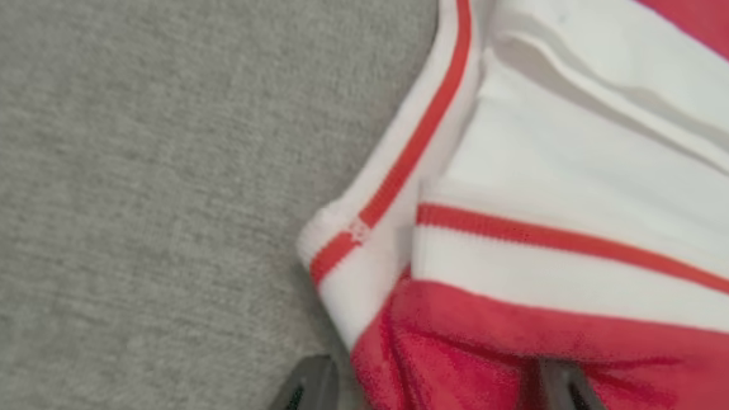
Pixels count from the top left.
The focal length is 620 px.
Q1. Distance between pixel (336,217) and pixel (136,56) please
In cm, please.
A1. roughly 4.7 cm

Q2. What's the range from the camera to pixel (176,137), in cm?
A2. roughly 11.2 cm

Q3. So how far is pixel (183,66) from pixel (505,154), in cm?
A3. roughly 6.0 cm

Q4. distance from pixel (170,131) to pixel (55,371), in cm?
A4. roughly 4.4 cm

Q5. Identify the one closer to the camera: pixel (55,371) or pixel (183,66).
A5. pixel (55,371)

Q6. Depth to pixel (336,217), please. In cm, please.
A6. roughly 10.4 cm

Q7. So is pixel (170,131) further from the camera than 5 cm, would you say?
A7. yes

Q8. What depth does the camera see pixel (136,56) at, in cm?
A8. roughly 11.9 cm

